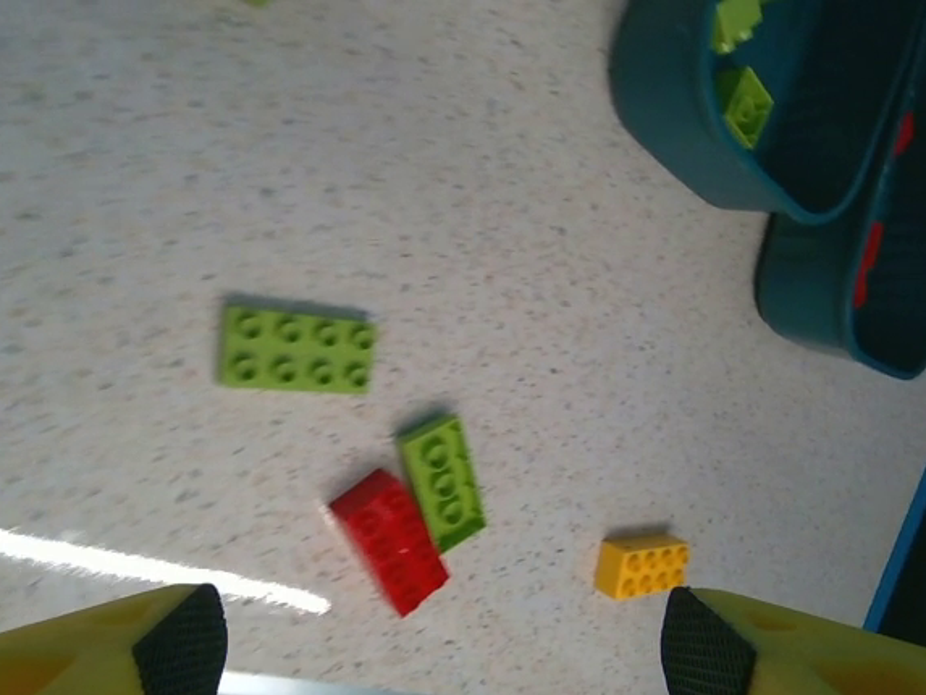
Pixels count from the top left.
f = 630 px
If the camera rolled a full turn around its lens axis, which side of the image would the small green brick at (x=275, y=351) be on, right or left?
left
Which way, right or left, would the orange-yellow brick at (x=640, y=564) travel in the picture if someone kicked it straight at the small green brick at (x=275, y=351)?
left
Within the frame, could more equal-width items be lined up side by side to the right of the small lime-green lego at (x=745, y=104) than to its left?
no
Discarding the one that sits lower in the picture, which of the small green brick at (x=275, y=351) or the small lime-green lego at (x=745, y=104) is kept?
the small lime-green lego
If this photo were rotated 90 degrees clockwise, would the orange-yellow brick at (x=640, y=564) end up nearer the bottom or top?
bottom
